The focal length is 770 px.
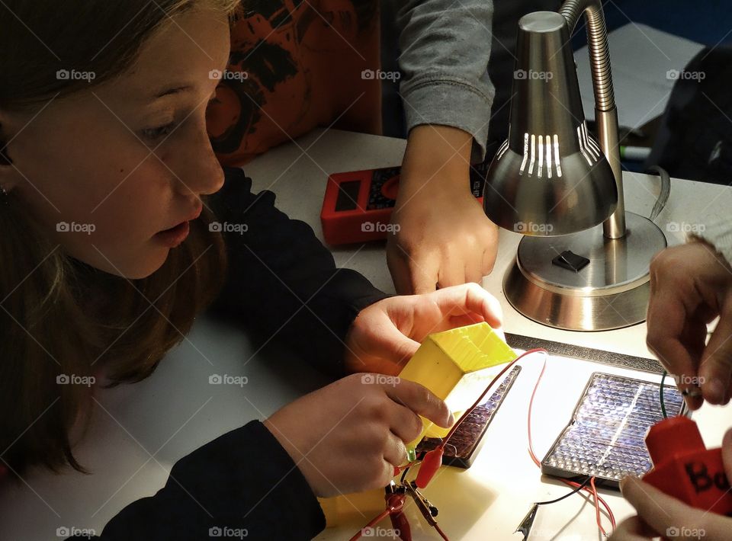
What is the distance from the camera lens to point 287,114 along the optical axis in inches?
55.9

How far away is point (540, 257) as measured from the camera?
108 cm

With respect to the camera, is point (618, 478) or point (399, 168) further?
point (399, 168)

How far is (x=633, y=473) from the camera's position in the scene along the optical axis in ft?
2.60

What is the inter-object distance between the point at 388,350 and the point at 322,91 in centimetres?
68

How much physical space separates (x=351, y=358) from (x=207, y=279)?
0.95 feet

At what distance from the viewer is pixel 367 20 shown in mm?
1558

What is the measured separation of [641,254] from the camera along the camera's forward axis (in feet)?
3.45

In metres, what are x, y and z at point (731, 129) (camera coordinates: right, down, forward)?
(0.76, -0.29, 1.60)

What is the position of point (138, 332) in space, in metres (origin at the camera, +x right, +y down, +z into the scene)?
(-0.33, 0.09, 1.12)

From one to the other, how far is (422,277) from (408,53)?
0.48 meters

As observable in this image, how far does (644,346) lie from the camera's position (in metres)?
0.97

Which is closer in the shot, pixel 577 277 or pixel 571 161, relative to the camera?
pixel 571 161

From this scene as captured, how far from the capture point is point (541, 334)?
3.33 feet

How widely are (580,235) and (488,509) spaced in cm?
46

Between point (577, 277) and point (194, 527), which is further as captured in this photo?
point (577, 277)

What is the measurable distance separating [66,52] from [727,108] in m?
1.35

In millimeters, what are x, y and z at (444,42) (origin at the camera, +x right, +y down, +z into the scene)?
(131, -384, 1296)

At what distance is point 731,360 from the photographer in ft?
2.50

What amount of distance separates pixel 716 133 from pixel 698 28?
0.78m

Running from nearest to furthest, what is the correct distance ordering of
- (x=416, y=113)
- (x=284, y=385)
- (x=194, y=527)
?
(x=194, y=527) < (x=284, y=385) < (x=416, y=113)

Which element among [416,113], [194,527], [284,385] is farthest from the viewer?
[416,113]

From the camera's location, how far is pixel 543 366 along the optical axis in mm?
958
